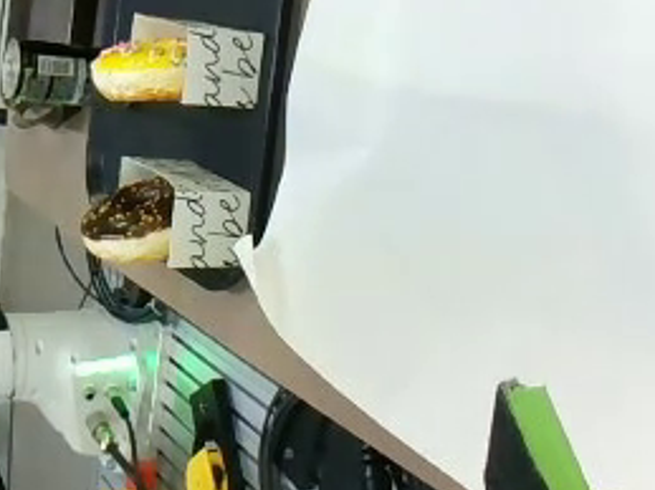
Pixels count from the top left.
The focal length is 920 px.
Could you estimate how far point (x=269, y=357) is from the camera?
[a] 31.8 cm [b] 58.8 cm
[b]
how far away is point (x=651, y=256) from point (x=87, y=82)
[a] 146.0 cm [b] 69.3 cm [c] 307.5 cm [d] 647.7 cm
[b]
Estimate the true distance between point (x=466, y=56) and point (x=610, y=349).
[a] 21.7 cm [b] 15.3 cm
[b]
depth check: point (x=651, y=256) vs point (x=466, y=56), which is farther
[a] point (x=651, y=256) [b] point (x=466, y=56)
[b]
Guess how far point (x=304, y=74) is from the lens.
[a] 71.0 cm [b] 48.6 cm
[b]
